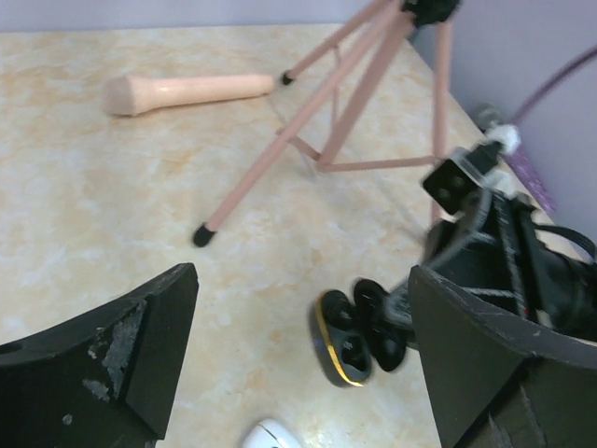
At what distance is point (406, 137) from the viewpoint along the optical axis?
65.5 cm

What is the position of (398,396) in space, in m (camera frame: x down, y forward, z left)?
(0.184, 0.428, -0.107)

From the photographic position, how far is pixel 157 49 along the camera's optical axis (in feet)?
1.927

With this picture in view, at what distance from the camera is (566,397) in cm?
6.1

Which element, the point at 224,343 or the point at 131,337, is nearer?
the point at 131,337

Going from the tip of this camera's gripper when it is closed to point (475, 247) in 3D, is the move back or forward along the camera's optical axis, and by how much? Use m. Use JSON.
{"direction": "forward", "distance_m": 0.099}

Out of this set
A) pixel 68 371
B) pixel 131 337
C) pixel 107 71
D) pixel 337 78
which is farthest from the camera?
pixel 107 71

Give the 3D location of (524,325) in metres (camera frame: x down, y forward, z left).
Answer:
(0.023, 0.092, -0.052)

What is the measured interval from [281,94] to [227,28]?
160mm

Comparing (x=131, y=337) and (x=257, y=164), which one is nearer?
(x=131, y=337)

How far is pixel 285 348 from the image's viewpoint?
0.419 metres

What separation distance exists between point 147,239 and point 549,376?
0.422 metres

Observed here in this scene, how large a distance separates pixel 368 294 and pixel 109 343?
0.541ft

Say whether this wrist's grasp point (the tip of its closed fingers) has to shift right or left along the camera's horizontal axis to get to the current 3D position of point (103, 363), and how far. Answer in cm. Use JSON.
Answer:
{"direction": "left", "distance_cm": 4.0}

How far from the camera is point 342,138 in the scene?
47.7 cm

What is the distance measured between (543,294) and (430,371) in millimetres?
146

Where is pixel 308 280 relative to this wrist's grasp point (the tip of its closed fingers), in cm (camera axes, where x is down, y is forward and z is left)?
(4.6, 31.9, -1.1)

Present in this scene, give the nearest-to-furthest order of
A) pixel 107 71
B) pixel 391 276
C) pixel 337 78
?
pixel 337 78
pixel 391 276
pixel 107 71

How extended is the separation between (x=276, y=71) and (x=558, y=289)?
52.3 centimetres

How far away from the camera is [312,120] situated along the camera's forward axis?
24.05 inches

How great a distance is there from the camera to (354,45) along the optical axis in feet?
1.111

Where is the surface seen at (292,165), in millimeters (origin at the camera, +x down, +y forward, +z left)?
(-80, 551, 9)

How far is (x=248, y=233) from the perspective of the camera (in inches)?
18.70

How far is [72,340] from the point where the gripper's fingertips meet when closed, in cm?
8.4

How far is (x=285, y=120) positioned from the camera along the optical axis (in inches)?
23.29

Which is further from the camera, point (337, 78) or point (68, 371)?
point (337, 78)

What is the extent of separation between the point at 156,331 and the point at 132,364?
15 millimetres
